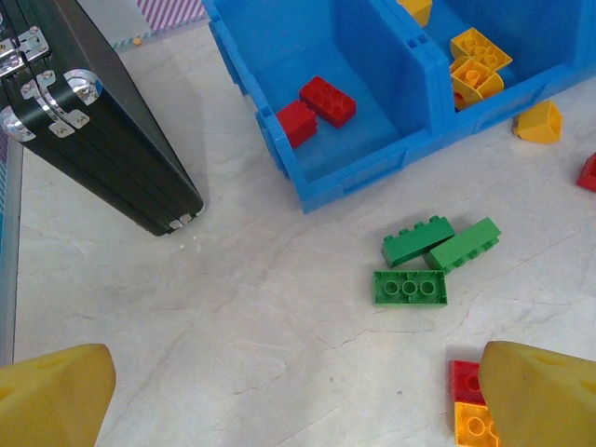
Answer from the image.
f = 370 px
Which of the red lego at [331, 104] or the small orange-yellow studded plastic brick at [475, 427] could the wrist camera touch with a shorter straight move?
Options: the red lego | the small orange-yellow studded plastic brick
the small orange-yellow studded plastic brick
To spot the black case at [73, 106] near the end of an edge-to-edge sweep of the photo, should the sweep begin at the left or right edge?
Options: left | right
right
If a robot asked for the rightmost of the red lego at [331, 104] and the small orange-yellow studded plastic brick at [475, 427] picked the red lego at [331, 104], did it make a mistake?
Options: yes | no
yes
